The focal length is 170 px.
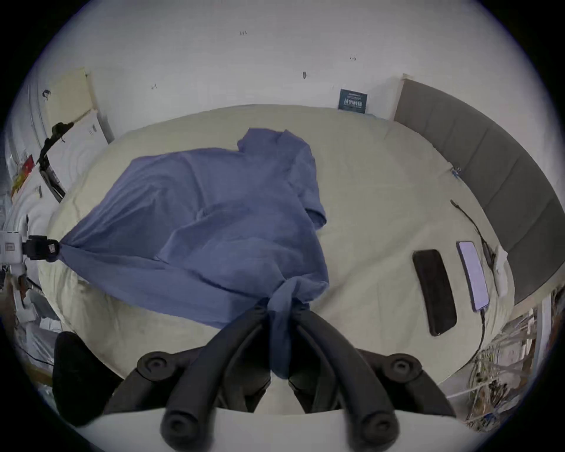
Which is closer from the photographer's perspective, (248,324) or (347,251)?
(248,324)

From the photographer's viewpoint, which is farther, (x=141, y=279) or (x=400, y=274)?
(x=400, y=274)

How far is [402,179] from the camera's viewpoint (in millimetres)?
344

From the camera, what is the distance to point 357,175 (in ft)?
1.13

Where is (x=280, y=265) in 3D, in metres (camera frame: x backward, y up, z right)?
(-0.197, -0.047, -0.002)

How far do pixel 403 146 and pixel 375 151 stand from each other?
0.591 feet

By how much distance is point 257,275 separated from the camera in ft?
0.60

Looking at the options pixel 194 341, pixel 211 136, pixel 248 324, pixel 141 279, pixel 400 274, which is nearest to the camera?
pixel 248 324

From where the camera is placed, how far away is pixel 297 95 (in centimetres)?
78.7

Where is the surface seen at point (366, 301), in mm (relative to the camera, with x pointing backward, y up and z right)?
(-196, -103, 114)

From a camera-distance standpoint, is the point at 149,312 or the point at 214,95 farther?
the point at 214,95

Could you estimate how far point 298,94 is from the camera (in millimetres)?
779

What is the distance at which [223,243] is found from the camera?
0.697 ft

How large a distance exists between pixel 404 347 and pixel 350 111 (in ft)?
3.48

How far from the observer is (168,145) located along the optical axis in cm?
46.9

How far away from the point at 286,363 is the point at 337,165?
38.8 centimetres

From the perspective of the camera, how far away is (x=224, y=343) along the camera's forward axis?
5.7 centimetres

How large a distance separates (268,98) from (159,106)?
2.532ft

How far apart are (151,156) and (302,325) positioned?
607 mm

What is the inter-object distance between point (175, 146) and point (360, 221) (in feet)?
1.95

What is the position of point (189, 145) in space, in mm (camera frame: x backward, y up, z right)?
(-445, 260, -300)

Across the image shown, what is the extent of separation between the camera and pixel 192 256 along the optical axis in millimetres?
205

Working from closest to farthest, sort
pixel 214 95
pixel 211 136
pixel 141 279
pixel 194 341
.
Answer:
1. pixel 194 341
2. pixel 141 279
3. pixel 211 136
4. pixel 214 95
